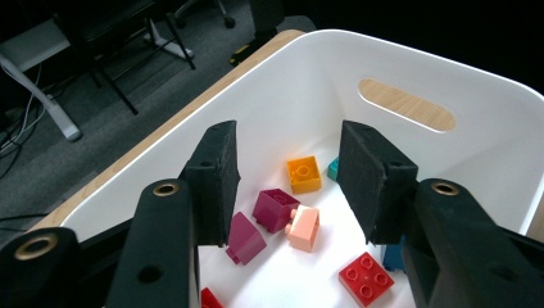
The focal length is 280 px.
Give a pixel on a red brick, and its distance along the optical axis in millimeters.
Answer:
[366,277], 228 millimeters

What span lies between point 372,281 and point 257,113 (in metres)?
0.169

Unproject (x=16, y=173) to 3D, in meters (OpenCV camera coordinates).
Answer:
(-1.284, 0.098, 1.387)

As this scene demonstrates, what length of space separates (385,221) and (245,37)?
1914mm

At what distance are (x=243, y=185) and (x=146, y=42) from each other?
2081 millimetres

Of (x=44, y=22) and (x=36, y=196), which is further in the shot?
(x=44, y=22)

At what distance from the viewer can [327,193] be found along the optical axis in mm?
300

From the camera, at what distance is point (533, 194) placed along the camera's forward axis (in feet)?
0.418

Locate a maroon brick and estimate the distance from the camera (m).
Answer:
[275, 209], 0.267 m

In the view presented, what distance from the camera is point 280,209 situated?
264mm

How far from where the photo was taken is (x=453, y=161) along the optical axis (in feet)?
0.749

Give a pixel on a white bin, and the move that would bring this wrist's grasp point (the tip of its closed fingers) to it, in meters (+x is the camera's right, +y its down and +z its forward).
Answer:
[302,90], offset (0.024, -0.056, 0.155)

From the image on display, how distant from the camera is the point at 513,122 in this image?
172mm

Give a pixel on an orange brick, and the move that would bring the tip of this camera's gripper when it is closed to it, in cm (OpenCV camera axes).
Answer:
(304, 173), offset (3.1, 2.6, 19.4)

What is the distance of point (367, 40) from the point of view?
0.706 feet

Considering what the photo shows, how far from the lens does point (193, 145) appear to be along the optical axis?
20.4cm

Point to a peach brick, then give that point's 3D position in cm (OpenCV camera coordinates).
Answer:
(304, 227), at (2.9, 6.5, 24.8)

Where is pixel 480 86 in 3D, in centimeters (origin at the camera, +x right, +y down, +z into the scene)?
(13.5, -4.4, 17.8)

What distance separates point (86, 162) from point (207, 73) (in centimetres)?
79.3

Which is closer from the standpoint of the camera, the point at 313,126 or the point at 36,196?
the point at 313,126

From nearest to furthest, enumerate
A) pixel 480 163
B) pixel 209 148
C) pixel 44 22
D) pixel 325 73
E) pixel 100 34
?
1. pixel 209 148
2. pixel 480 163
3. pixel 325 73
4. pixel 100 34
5. pixel 44 22

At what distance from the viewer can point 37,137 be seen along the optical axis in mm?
1531

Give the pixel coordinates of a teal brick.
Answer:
(334, 168)
